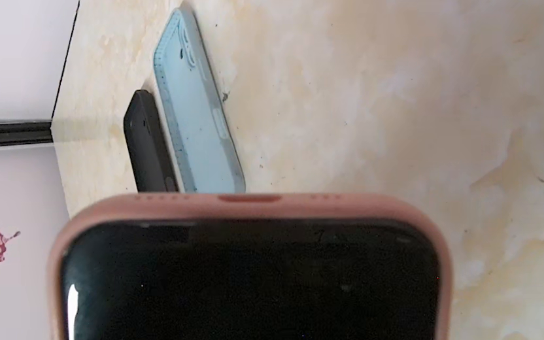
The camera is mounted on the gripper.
depth of the surface at column 221, row 170	32.2 cm
depth of the surface at column 125, row 265	7.8 cm
depth of the surface at column 138, row 299	7.9 cm
depth of the surface at column 395, row 13	19.7 cm
depth of the surface at column 542, row 313	16.1 cm
depth of the surface at column 301, row 63	24.7 cm
the surface at column 522, row 312 camera distance	16.5 cm
